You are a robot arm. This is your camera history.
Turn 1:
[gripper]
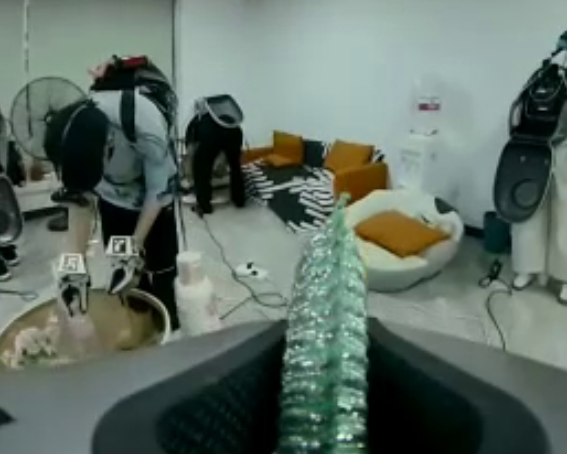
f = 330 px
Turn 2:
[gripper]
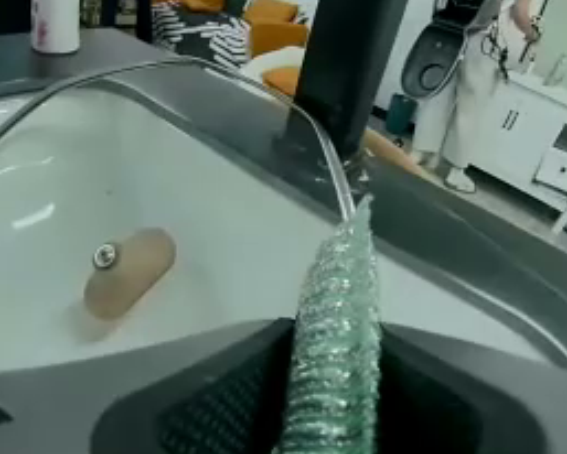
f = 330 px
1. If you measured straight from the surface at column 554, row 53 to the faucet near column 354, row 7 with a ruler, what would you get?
263 cm
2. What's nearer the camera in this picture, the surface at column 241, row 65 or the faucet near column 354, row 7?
The faucet near column 354, row 7
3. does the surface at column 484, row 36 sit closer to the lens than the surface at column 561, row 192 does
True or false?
True
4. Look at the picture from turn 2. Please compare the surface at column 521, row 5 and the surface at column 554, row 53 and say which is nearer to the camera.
The surface at column 521, row 5
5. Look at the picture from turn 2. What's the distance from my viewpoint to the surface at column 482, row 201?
187 cm
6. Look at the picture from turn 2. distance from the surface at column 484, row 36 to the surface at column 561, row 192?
111 cm
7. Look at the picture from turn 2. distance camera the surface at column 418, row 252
18 cm
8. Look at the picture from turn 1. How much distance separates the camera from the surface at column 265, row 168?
372 cm
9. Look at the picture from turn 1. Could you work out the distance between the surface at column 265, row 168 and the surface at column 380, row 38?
187 cm
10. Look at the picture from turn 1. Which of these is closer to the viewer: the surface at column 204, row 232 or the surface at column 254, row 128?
The surface at column 204, row 232
